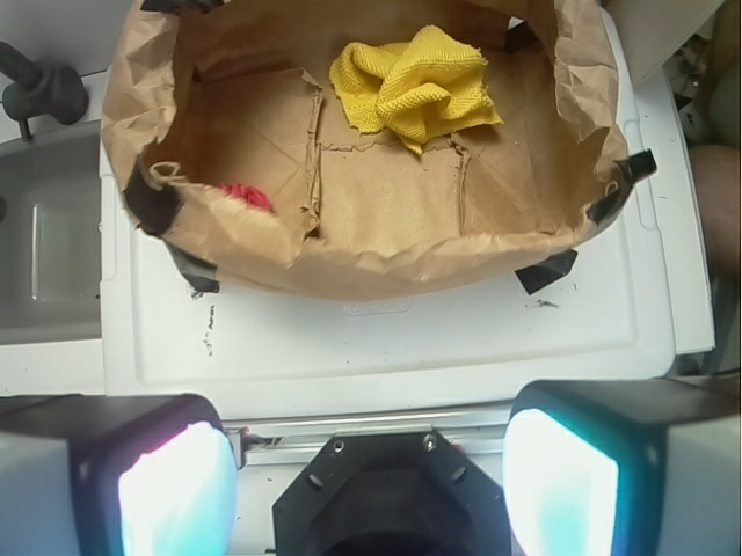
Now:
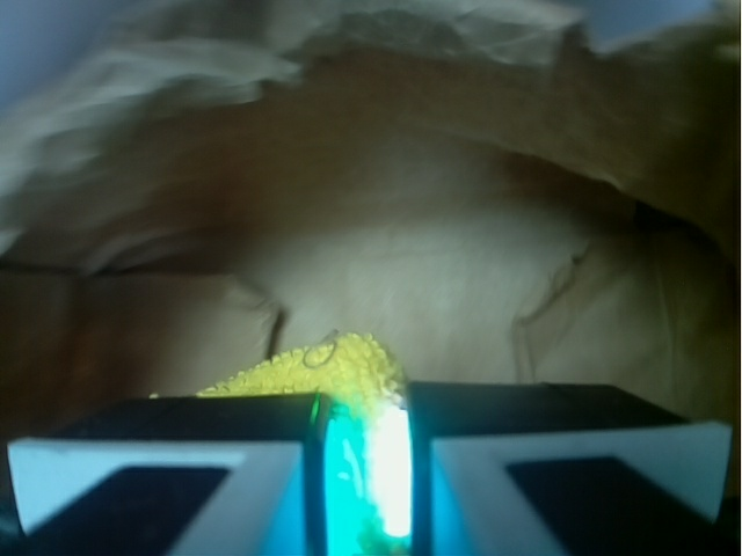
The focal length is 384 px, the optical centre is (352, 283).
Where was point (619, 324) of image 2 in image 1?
[498, 96]
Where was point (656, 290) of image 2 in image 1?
[515, 79]
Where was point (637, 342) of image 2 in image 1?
[507, 104]
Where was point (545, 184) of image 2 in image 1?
[463, 29]
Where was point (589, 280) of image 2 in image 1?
[484, 76]
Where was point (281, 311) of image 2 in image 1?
[323, 97]
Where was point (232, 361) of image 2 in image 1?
[294, 126]
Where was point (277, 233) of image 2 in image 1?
[320, 54]
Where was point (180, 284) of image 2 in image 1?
[257, 84]
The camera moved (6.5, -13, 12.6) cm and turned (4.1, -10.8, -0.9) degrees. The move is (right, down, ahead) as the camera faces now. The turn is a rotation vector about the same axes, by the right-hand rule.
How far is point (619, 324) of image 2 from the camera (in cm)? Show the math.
Match in image 1: (498, 96)
Lens distortion: too large to triangulate
Depth by eye ≈ 13.0 cm
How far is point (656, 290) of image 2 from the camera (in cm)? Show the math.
Match in image 1: (515, 79)
Lens distortion: too large to triangulate
Depth by eye ≈ 12.5 cm
